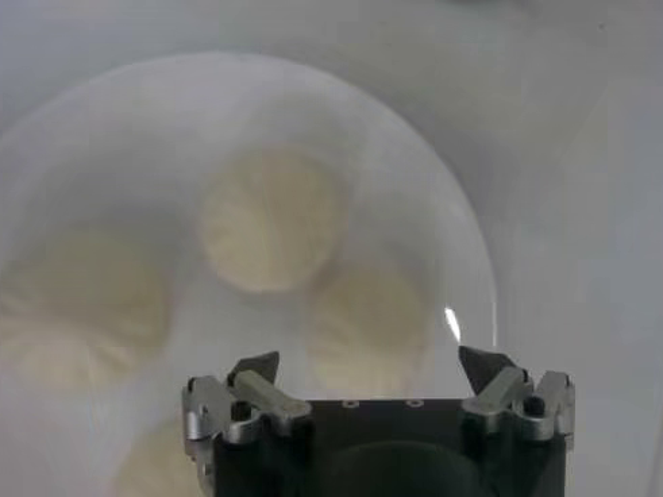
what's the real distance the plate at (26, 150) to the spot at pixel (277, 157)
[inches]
Roughly 4.9 inches.
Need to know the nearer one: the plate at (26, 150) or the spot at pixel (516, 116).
The plate at (26, 150).
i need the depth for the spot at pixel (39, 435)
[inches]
Roughly 9.3 inches.
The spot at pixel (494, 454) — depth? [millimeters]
Roughly 135 millimeters.
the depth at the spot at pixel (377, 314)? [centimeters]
Roughly 28.3 centimeters.
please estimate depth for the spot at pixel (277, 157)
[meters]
Roughly 0.263 meters.
